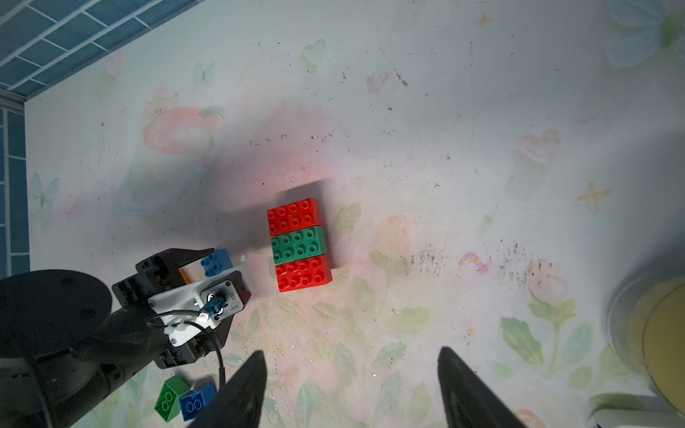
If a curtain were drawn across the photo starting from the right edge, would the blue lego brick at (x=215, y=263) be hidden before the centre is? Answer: no
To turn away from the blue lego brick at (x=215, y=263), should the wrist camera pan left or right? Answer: right
